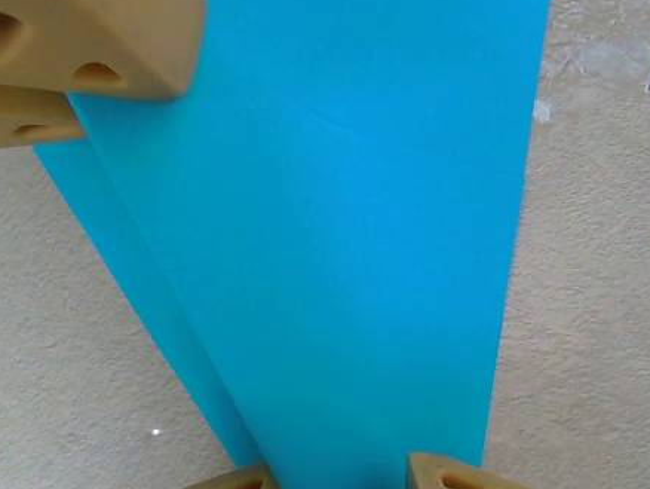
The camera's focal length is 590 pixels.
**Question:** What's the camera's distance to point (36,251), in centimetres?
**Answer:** 10.6 cm.

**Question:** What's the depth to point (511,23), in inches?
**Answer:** 4.0 in.

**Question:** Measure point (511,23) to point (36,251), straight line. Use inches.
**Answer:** 3.7 in.

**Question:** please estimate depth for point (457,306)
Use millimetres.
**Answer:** 94 mm.

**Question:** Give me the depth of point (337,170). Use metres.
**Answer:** 0.089 m.

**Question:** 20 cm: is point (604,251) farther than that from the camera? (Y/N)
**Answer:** N.

